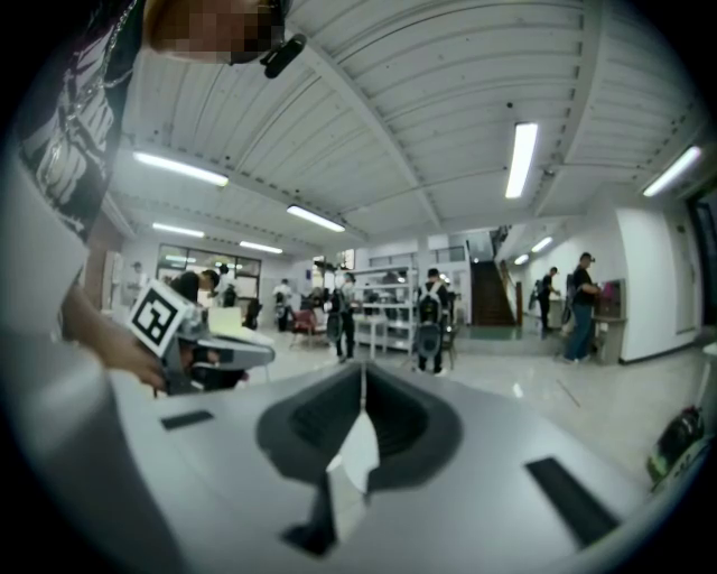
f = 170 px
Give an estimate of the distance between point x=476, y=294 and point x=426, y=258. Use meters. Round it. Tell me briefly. The distance separating point x=476, y=294 and point x=426, y=258 is roughly 2.5m.
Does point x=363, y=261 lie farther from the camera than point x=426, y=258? Yes.
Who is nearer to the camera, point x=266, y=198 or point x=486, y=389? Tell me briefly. Checking point x=266, y=198 against point x=486, y=389, the one with less depth is point x=486, y=389.
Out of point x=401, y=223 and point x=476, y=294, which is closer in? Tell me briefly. Out of point x=401, y=223 and point x=476, y=294, closest to the camera is point x=401, y=223.
